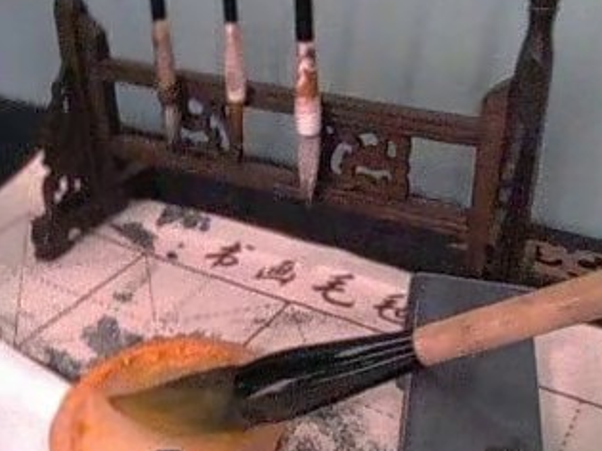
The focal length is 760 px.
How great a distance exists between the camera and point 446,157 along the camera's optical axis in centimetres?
48.1

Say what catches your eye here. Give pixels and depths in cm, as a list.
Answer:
- brush (534, 310): 22.4 cm

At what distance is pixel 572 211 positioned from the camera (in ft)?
1.484

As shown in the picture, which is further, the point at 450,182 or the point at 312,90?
the point at 450,182

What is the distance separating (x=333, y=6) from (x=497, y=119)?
0.630 feet

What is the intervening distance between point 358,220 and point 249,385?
20.0 cm

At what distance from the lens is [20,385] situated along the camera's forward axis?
347 mm

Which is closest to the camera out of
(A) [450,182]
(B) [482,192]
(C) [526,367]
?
(C) [526,367]

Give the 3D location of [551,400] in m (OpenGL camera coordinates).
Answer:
(0.109, -0.077, -0.327)

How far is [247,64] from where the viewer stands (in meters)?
0.532

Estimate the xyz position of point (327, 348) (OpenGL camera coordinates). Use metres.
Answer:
(0.009, -0.044, -0.265)

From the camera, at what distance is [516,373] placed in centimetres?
25.3

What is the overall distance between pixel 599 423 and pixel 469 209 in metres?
0.108

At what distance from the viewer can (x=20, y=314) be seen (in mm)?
401

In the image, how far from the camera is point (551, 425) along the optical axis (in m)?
0.315

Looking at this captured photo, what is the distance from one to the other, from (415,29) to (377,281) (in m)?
0.157

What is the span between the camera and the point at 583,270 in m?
0.410

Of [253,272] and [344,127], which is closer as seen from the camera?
[344,127]
